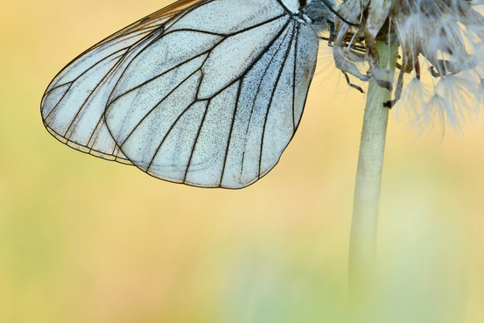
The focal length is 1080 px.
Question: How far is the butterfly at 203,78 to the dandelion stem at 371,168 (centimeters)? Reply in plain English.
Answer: The distance from the butterfly at 203,78 to the dandelion stem at 371,168 is 4.0 centimeters.

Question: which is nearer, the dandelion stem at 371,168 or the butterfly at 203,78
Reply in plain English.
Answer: From the camera's viewpoint, the closer of the dandelion stem at 371,168 and the butterfly at 203,78 is the dandelion stem.

